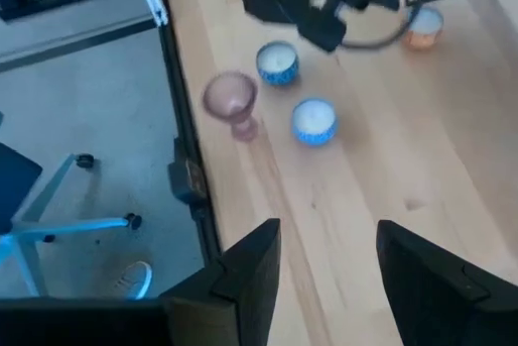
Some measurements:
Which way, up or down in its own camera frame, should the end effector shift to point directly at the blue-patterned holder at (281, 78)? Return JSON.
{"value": "up"}
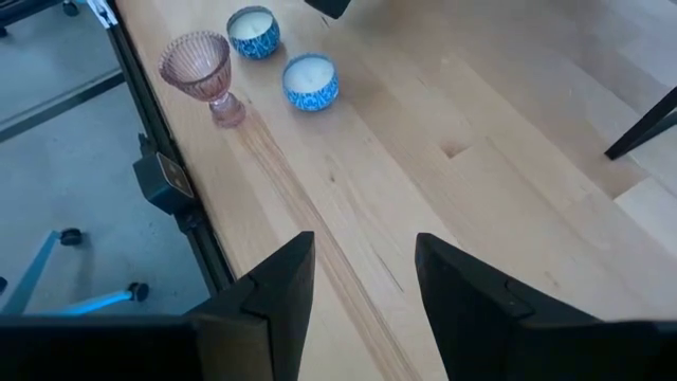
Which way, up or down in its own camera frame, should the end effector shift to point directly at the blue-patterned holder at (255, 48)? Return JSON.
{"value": "up"}
